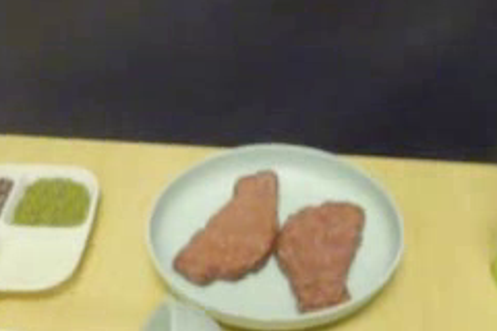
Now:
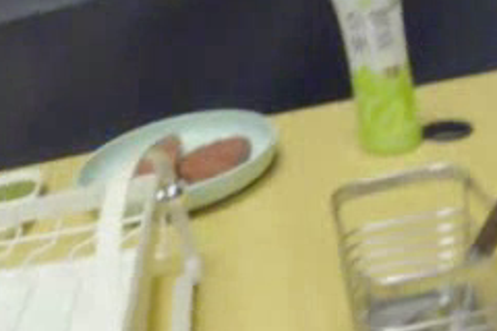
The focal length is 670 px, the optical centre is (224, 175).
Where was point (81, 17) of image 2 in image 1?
out of view
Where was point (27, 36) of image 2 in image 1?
out of view
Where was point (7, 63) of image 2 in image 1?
out of view
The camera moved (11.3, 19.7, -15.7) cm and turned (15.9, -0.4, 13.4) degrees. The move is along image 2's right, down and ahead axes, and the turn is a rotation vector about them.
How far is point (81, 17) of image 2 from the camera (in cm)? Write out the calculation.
Same point in image 1: out of view, so can't triangulate
Estimated depth ≈ 84.7 cm
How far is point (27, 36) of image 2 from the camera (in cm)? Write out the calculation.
Same point in image 1: out of view, so can't triangulate
Estimated depth ≈ 85.5 cm
